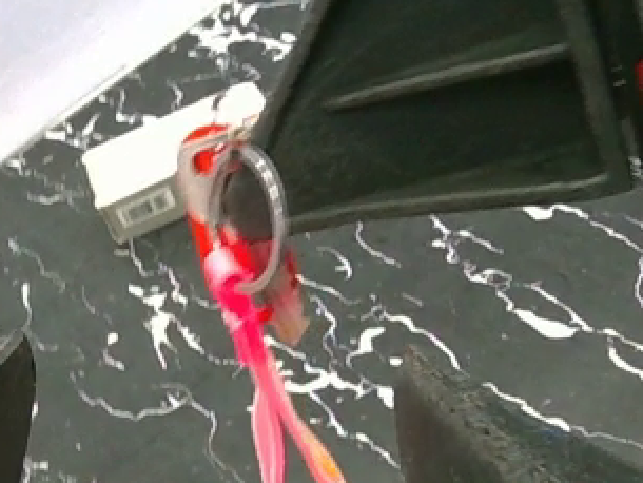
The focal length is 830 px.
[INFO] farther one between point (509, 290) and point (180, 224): Point (180, 224)
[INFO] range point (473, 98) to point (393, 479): 0.224 metres
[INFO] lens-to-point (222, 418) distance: 0.372 metres
